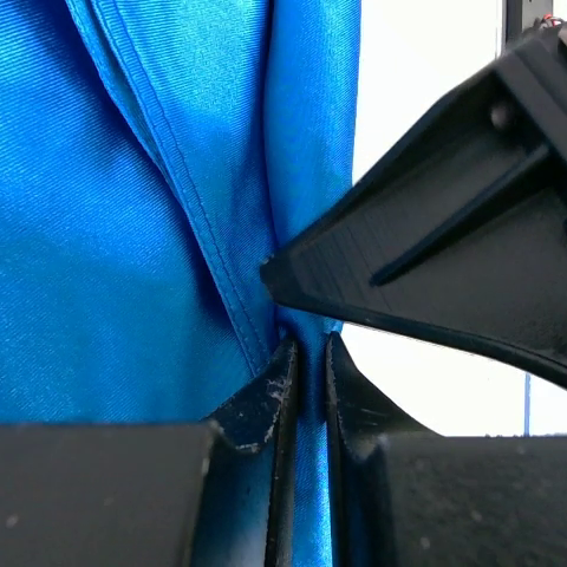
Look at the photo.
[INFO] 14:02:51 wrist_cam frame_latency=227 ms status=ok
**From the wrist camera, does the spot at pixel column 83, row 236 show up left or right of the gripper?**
left

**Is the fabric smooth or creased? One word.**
Creased

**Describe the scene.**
Shiny blue fabric fills much of the left and middle of the view, with dark gripper fingers at the bottom on either side of part of it. Another black, tapered part reaches in from the right, and the background there is bright white.

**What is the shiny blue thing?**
It is a piece of blue fabric with a stitched seam.

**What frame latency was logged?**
The logged frame latency was 227 ms.

